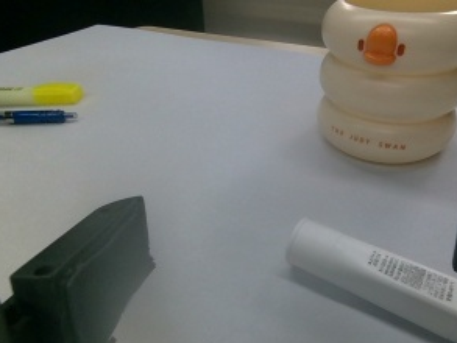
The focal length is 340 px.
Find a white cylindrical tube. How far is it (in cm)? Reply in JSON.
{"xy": [432, 300], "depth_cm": 13.5}
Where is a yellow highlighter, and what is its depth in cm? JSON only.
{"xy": [56, 92], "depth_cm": 33.4}
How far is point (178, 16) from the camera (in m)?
1.236
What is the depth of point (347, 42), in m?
0.203
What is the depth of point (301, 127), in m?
0.287
